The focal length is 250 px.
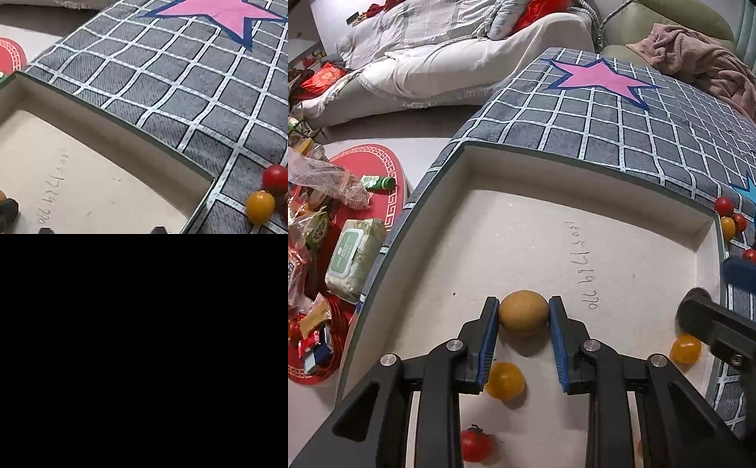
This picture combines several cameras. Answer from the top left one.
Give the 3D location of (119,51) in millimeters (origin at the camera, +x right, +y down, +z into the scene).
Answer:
(-26, -76, 285)

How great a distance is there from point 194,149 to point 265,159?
5.8 cm

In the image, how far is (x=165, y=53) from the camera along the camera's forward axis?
0.278m

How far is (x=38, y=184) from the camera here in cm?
17.9

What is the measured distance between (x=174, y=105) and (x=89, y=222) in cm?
12.3

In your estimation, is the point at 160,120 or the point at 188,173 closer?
the point at 188,173

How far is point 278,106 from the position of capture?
0.221m

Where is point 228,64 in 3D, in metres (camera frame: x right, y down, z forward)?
(0.092, -0.059, 0.260)

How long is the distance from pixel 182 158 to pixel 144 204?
4.3cm

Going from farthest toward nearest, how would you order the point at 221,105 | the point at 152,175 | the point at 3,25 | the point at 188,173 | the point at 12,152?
the point at 3,25 > the point at 221,105 > the point at 12,152 > the point at 152,175 > the point at 188,173

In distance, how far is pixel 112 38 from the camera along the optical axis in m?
0.306

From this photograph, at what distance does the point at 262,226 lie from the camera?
15.2 cm

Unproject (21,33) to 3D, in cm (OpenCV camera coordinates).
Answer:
(-80.0, -61.2, 154.2)

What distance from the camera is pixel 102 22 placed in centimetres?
33.0

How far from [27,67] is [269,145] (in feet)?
0.868

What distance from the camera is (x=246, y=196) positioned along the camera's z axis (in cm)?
16.7

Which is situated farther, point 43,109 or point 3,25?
point 3,25

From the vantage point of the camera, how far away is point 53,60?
276mm

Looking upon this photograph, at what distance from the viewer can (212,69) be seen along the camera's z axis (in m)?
0.257

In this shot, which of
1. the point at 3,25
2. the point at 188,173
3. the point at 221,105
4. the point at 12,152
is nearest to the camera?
the point at 188,173

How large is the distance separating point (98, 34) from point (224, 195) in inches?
9.62

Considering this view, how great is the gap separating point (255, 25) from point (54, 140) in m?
0.303

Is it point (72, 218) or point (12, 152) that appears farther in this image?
point (12, 152)
